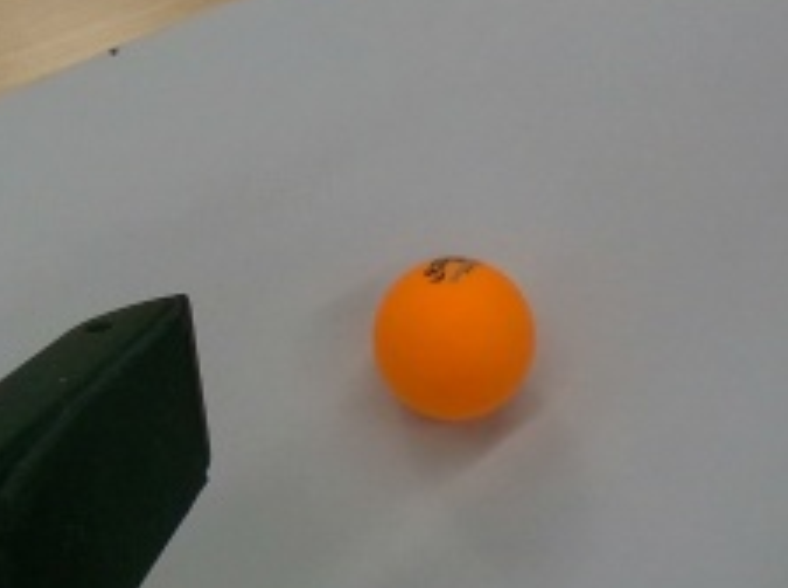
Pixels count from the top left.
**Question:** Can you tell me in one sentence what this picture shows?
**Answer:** An orange ball with a black printed mark rests on a pale grey surface, with a dark gripper finger at the lower left and a bit of light wood in the top left corner.

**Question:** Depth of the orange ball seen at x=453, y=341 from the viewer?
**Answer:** Roughly 176 millimetres.

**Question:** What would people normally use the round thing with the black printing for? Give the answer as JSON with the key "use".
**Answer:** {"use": "playing table tennis"}

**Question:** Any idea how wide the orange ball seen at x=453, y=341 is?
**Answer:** Roughly 39 millimetres.

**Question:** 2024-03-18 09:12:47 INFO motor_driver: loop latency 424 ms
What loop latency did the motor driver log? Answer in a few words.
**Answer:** 424 ms

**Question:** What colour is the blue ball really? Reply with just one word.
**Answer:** Orange

